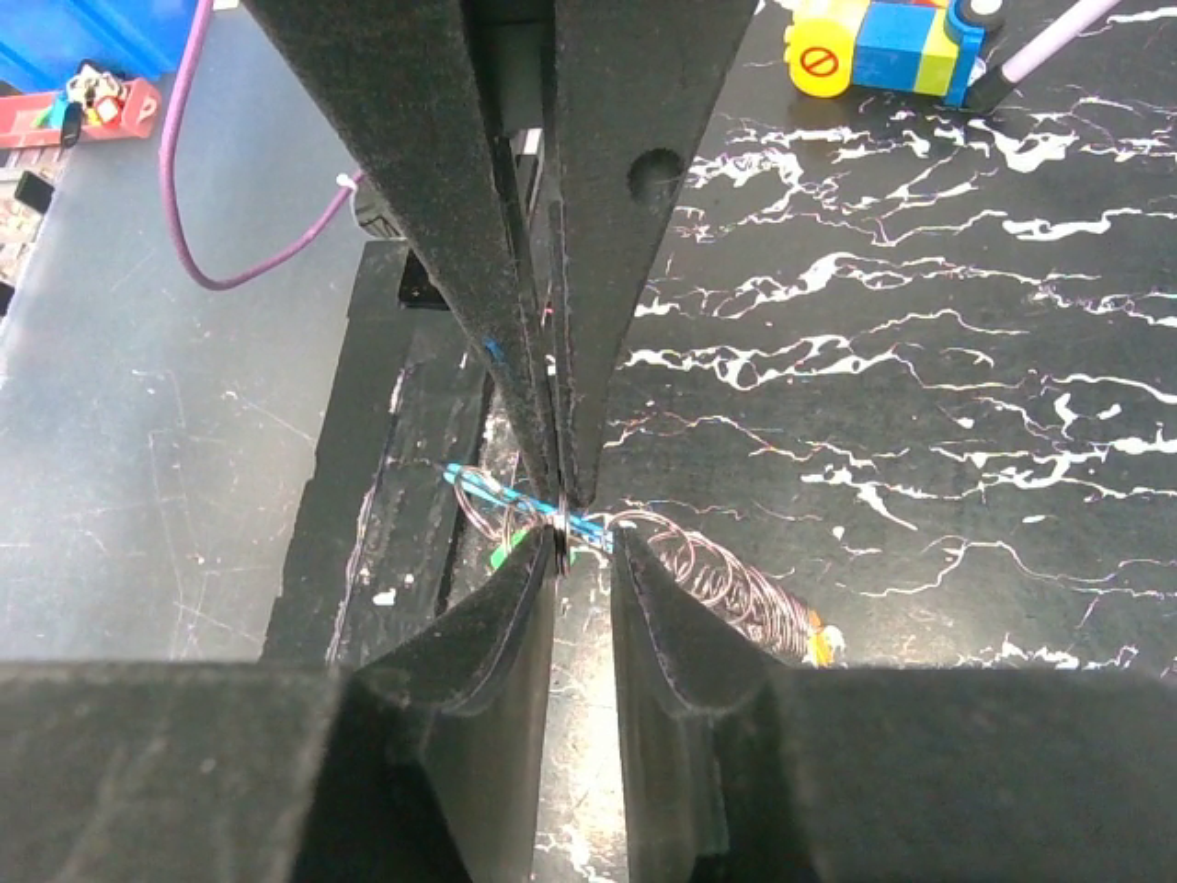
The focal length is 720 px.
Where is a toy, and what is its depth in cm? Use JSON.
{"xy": [879, 45], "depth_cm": 41.9}
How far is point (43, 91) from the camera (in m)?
0.723
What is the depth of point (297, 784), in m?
0.030
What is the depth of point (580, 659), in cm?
41.2
